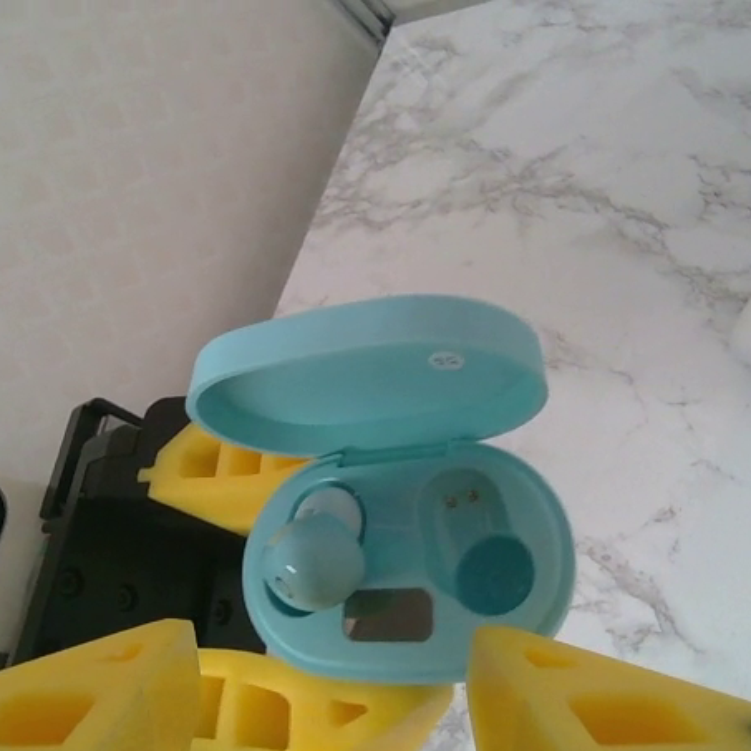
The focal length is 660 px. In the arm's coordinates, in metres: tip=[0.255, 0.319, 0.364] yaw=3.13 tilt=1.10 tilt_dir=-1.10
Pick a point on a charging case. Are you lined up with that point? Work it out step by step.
Charging case: at (387, 390)
Going straight down, the gripper lands at: (400, 659)
Gap right in the picture ≈ 0.003 m
Gap up in the picture ≈ 0.045 m
Picture right, in the arm's axes = (cos(yaw), sin(yaw)) = (cos(3.13), sin(3.13)) = (-1.000, 0.012)
Picture up, in the arm's axes = (-sin(yaw), cos(yaw)) = (-0.012, -1.000)
Move = gap right * picture right + gap up * picture up = 0.003 * (-1.000, 0.012) + 0.045 * (-0.012, -1.000) = (-0.004, -0.045) m
Goal = tip + move = (0.255, 0.319) + (-0.004, -0.045) = (0.251, 0.274) m
Length of the move = sqrt((-0.004)^2 + (-0.045)^2) = 0.045 m
Lined up (within 0.02 m)? 0.045 >= 0.02, so no
